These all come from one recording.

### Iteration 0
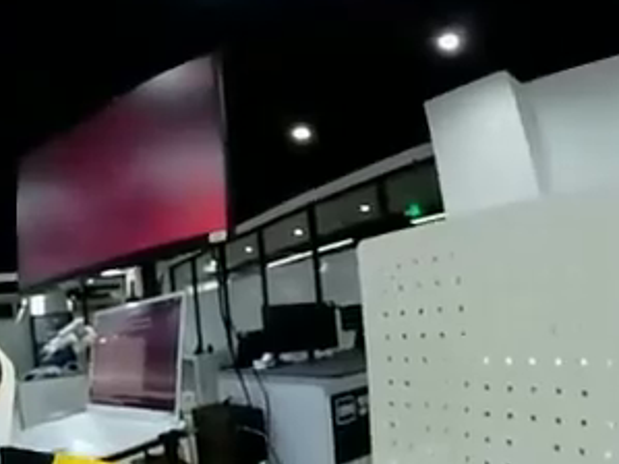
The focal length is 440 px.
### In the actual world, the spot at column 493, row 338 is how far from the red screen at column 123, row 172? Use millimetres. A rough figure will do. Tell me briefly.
665 millimeters or so.

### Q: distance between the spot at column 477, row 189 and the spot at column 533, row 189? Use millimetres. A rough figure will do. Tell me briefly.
Straight line: 400 millimeters.

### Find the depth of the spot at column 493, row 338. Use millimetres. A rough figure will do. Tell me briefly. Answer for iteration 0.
Somewhere near 380 millimeters.


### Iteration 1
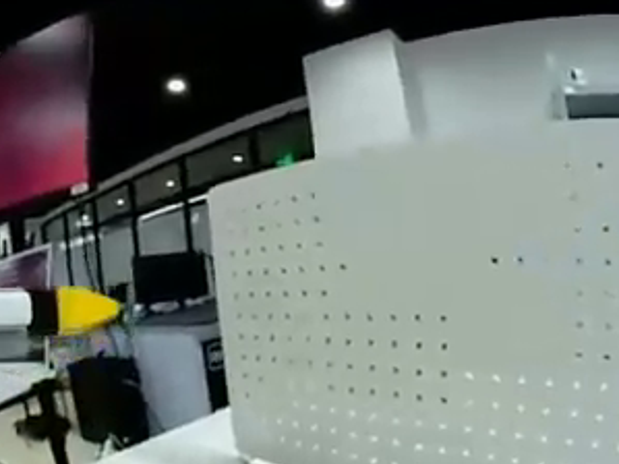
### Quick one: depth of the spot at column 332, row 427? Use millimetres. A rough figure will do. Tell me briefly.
Roughly 447 millimeters.

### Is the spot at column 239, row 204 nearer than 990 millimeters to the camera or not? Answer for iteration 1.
Yes

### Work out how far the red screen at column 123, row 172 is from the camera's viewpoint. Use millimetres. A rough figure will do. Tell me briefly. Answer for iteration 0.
Around 752 millimeters.

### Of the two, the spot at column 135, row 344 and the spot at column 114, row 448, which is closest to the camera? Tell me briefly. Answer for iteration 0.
Closer: the spot at column 114, row 448

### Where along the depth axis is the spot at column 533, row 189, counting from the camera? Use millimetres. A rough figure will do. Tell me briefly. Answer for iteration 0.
2409 millimeters.

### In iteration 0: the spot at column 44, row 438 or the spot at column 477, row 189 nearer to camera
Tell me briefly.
That would be the spot at column 44, row 438.

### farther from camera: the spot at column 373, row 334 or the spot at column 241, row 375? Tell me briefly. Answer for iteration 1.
The spot at column 241, row 375 is further away.

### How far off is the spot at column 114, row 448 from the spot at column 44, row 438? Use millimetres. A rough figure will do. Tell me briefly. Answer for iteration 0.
Close to 200 millimeters.

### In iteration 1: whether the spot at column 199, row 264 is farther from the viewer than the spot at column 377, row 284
Yes

